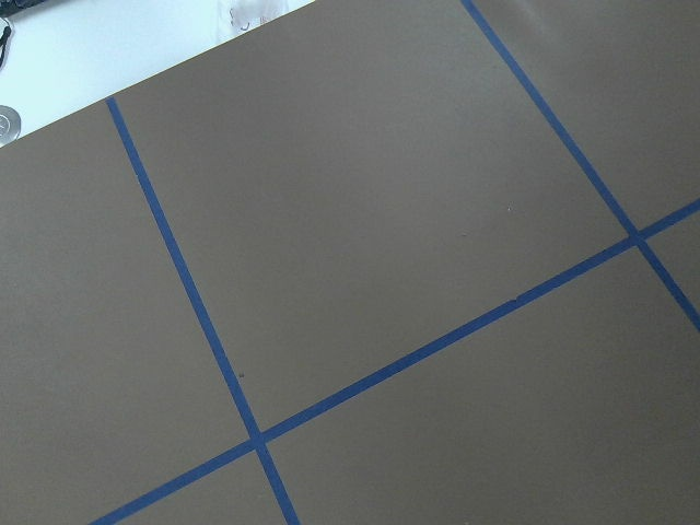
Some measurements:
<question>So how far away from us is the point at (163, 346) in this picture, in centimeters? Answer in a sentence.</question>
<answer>The point at (163, 346) lies at roughly 48.5 cm from the camera.</answer>
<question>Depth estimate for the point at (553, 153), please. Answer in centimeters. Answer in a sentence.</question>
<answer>The point at (553, 153) lies at roughly 51.6 cm from the camera.</answer>
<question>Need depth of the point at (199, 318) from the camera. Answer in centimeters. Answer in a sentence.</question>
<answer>In camera coordinates, the point at (199, 318) has a depth of 49.1 cm.</answer>
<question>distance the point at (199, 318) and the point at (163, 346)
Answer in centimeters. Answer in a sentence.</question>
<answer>The vector from the point at (199, 318) to the point at (163, 346) has a length of 4.2 cm.</answer>
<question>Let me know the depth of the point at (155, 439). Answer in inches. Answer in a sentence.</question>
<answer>From where the picture was taken, the point at (155, 439) is about 18.2 in away.</answer>
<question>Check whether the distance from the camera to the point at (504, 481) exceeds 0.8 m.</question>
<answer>no</answer>
